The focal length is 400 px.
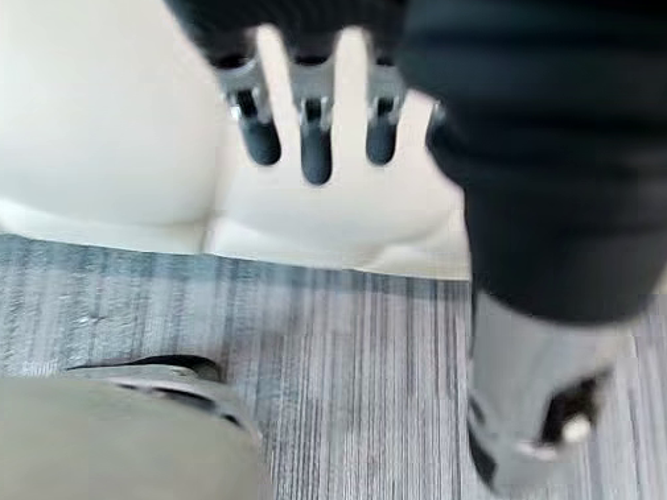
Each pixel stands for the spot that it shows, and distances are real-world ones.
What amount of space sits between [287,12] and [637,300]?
8.2 centimetres

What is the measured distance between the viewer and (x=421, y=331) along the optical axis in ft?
2.264

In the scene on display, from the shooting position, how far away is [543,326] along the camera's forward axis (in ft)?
0.258

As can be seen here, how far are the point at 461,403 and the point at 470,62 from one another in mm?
738

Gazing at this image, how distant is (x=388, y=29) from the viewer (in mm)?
62

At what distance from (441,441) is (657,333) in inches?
23.34

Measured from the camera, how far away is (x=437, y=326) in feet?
2.303

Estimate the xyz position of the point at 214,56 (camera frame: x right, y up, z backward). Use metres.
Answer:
(-0.032, 0.053, -0.109)

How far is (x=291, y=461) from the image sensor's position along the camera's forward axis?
58.3 centimetres

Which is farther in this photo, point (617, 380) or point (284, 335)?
point (617, 380)

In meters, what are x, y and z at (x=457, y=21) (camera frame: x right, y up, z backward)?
(0.016, 0.029, -0.049)

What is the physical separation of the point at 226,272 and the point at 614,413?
31.99 inches

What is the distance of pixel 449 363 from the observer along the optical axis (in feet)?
2.292

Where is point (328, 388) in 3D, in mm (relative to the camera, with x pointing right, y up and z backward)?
(-7, -212, -619)

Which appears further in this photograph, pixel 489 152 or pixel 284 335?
pixel 284 335

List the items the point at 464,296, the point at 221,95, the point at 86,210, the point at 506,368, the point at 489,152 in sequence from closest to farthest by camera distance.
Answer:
1. the point at 489,152
2. the point at 506,368
3. the point at 221,95
4. the point at 86,210
5. the point at 464,296

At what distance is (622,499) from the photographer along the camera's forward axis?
766 mm

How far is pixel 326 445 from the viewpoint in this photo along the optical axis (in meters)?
0.605

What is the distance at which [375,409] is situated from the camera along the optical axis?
64.0 centimetres

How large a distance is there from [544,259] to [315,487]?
2.063 ft

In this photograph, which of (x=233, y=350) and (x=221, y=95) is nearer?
(x=221, y=95)

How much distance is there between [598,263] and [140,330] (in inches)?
22.55

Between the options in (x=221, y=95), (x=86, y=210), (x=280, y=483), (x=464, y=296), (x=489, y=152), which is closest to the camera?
(x=489, y=152)
